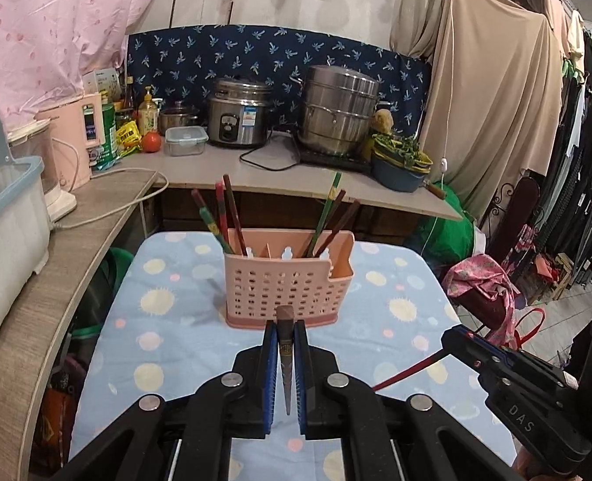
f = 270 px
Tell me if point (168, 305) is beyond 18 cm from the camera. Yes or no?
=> yes
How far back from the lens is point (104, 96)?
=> around 67.9 cm
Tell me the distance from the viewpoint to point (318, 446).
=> around 26.8 cm
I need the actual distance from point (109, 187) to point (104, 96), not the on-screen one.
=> around 45.3 cm
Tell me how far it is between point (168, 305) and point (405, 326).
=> around 42.5 cm
